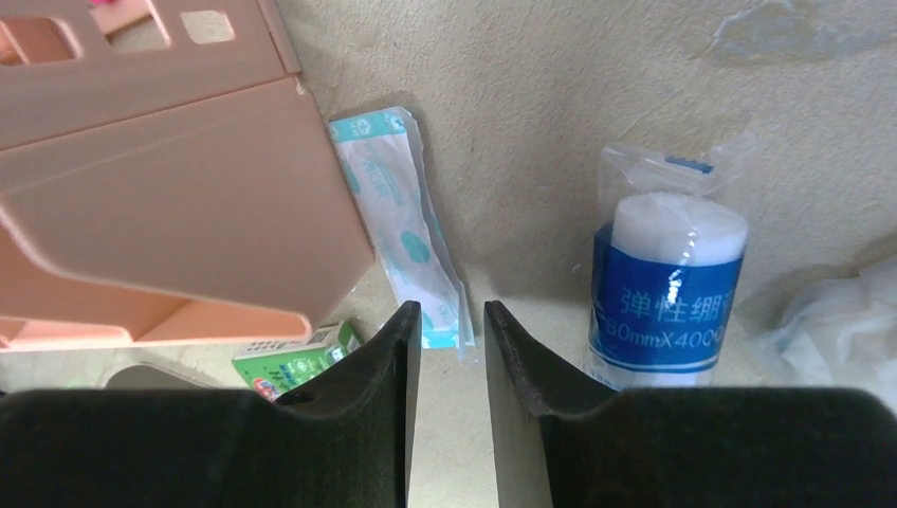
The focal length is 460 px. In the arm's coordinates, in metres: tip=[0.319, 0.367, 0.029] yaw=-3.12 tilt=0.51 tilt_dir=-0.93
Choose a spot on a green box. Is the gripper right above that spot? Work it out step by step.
Green box: at (275, 364)
Going straight down, the gripper lands at: (459, 296)
Gap right in the image ≈ -0.074 m
Gap up in the image ≈ -0.039 m
Image right, in the arm's axes = (cos(yaw), sin(yaw)) = (cos(-3.12), sin(-3.12)) = (-1.000, -0.022)
Image up, in the arm's axes = (-sin(yaw), cos(yaw)) = (0.022, -1.000)
Move = gap right · image right + gap up · image up = -0.074 · (-1.000, -0.022) + (-0.039) · (0.022, -1.000) = (0.073, 0.041) m
Target = tip + move = (0.319, 0.367) + (0.073, 0.041) = (0.392, 0.408) m
Length of the move = √(0.073² + 0.041²) = 0.084 m
Lined up (within 0.02 m)? 0.084 ≥ 0.02, so no
